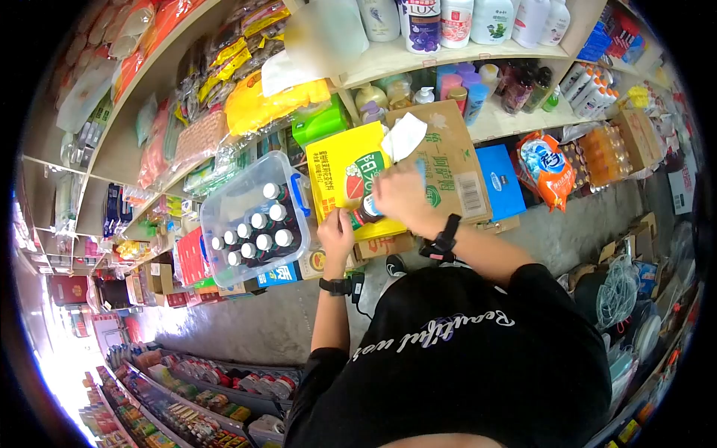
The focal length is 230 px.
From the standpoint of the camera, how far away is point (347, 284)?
0.49 meters

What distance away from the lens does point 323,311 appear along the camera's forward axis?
459mm

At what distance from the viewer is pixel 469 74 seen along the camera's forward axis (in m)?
0.56

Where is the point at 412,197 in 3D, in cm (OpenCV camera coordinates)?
(9.0, -4.7, 39.9)

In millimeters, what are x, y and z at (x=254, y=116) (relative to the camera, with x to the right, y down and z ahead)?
(-267, -268, 483)

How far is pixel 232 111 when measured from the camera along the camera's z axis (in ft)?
1.63

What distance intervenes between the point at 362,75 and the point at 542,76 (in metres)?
0.66

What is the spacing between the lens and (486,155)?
87.3cm

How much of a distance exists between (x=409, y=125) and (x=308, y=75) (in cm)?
27.8

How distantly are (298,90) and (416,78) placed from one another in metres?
0.61

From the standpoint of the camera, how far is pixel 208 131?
540mm

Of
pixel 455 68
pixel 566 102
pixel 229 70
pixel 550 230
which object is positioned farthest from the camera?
pixel 550 230

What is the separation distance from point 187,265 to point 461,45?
1.34 meters

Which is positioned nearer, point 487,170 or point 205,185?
point 205,185

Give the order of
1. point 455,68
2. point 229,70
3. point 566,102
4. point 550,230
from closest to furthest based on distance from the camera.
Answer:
point 229,70 → point 455,68 → point 566,102 → point 550,230

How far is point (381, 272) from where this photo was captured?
1.39m

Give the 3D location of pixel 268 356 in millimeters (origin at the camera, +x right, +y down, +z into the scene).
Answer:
(-711, 1021, 1443)

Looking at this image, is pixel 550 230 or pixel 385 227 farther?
pixel 550 230

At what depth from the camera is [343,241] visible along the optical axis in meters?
0.46

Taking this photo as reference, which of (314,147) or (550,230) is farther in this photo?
(550,230)

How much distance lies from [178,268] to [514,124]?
1691 mm

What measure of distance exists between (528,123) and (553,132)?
52.1cm

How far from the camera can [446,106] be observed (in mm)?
520
